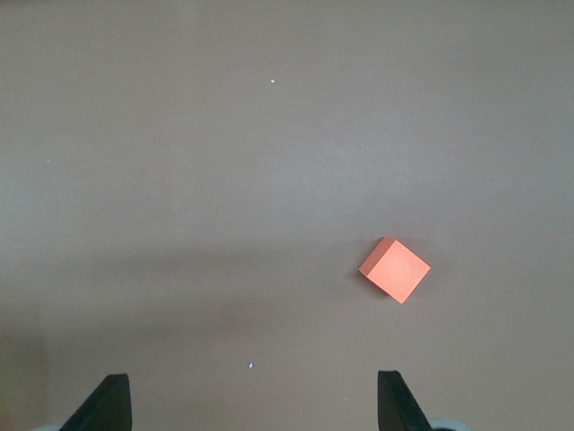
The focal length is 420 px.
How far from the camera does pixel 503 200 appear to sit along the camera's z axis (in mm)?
604

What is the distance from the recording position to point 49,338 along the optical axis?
0.60 metres

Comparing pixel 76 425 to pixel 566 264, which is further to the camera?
pixel 566 264

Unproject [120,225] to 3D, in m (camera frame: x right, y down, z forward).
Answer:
(-0.238, 0.015, 0.596)

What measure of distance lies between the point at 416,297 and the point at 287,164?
268mm

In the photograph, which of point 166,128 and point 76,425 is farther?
point 166,128

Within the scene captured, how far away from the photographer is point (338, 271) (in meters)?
0.60

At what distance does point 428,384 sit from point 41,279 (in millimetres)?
584

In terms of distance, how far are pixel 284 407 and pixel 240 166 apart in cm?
35.7

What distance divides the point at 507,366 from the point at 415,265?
23.1 centimetres

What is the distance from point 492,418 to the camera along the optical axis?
2.000 ft

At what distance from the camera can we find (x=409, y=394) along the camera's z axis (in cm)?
12.9

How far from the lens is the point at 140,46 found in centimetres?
59.3

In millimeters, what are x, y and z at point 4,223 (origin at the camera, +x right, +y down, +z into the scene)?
(-407, 12, 594)

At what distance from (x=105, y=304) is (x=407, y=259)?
16.87 inches

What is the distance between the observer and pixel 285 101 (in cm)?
59.7

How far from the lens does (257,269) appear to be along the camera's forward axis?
23.64 inches

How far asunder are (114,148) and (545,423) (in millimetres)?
747

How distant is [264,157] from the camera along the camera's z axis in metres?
0.60

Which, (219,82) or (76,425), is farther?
(219,82)

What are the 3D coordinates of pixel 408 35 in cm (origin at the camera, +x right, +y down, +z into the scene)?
(17.2, -25.5, 59.8)
